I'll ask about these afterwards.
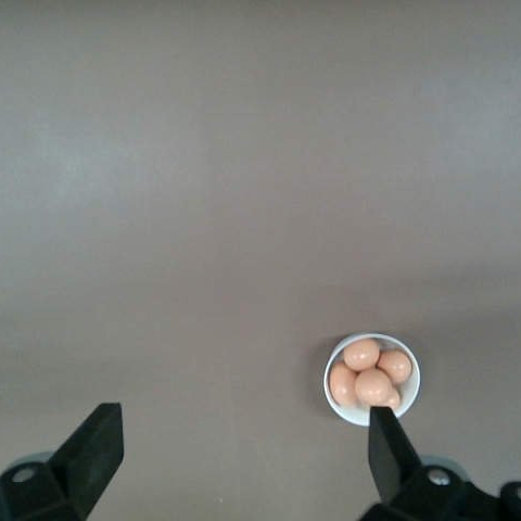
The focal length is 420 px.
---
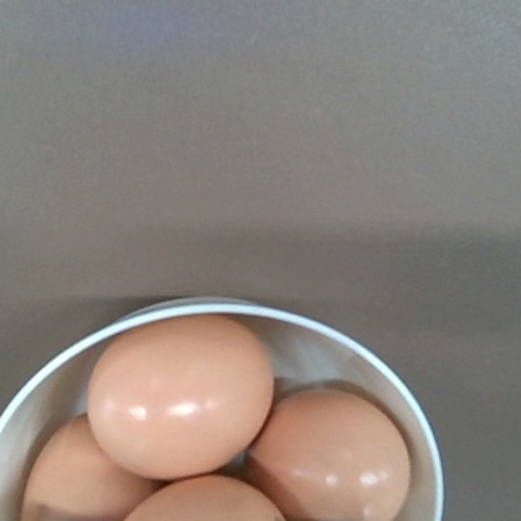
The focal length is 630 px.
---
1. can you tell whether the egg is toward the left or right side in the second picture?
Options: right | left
left
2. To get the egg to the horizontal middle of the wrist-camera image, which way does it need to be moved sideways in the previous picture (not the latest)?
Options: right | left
left
